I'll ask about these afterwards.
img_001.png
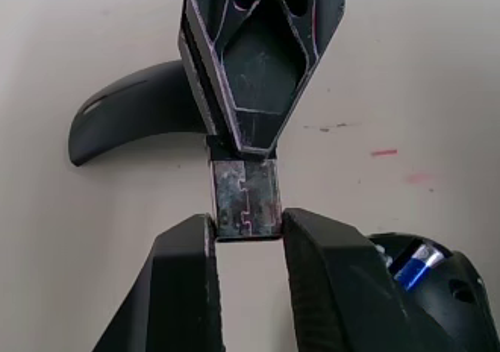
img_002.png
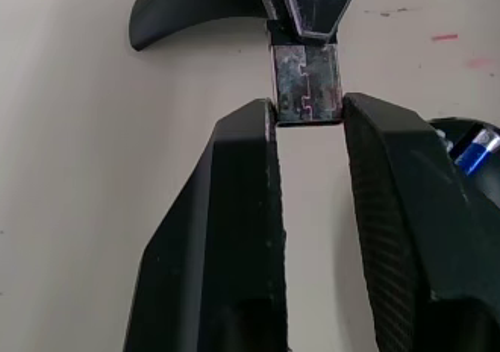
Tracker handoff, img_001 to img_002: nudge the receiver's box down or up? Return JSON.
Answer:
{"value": "up"}
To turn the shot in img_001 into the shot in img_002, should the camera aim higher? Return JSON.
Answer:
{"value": "no"}
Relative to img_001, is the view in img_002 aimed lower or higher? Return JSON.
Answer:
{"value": "lower"}
